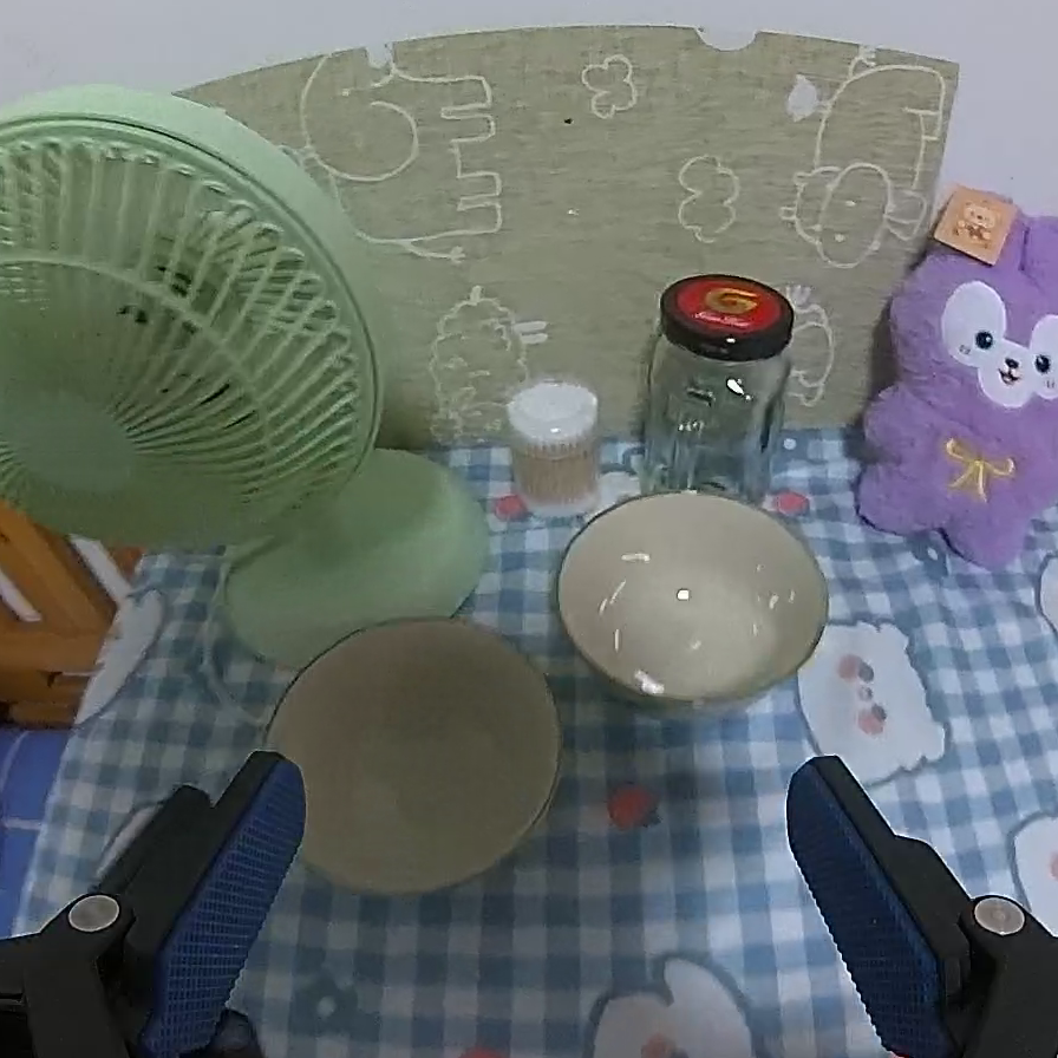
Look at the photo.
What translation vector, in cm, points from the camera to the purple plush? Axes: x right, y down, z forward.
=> [25.3, -9.8, 35.1]
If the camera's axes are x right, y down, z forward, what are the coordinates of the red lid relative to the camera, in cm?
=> [9.5, -13.1, 35.2]
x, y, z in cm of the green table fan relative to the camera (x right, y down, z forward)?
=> [-12.5, -6.0, 19.4]
